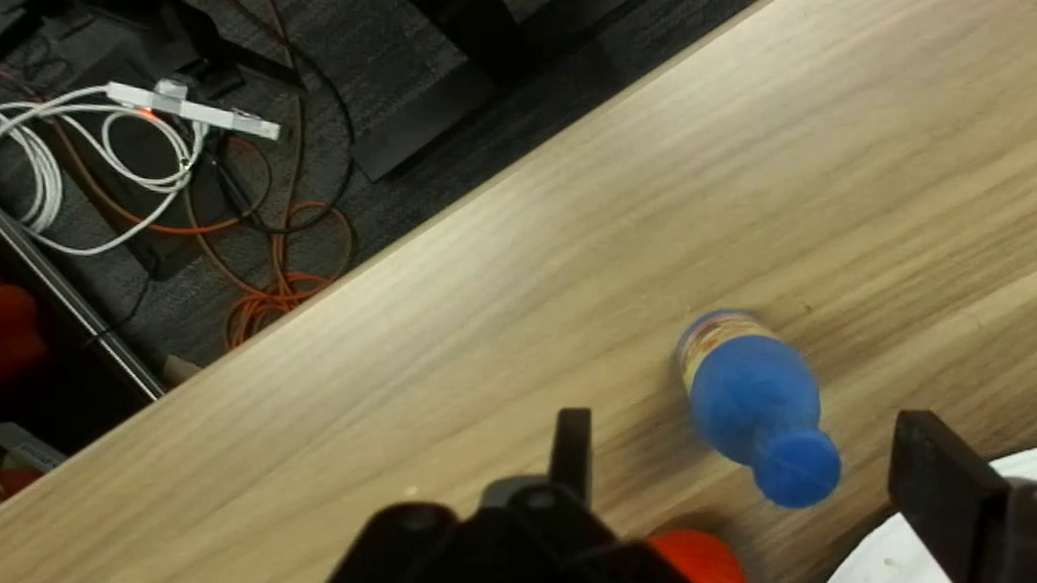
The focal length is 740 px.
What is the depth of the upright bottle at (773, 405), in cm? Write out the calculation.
True size ~ 3.2 cm
Edges: (697, 430), (819, 390)
Size in the image = sqrt((819 - 697)**2 + (430 - 390)**2) = 128 px
Depth = focal length * true size / size in the image = 740 * 3.2 / 128 = 18.5 cm
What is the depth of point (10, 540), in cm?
27.1
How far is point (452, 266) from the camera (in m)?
0.25
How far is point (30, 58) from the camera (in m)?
1.29
